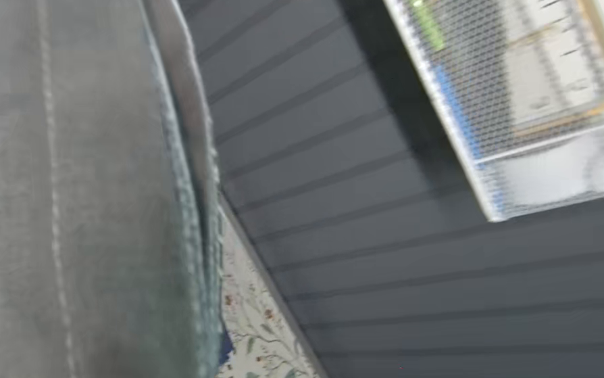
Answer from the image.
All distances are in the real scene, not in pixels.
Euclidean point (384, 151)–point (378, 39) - 0.13 m
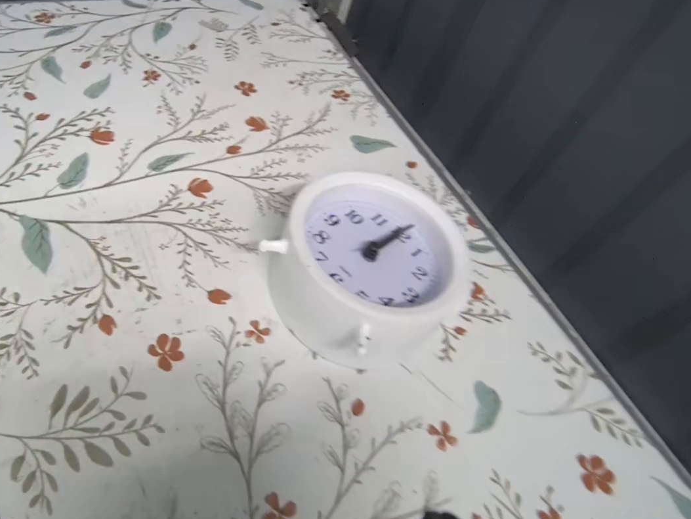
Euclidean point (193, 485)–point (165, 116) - 0.22 m
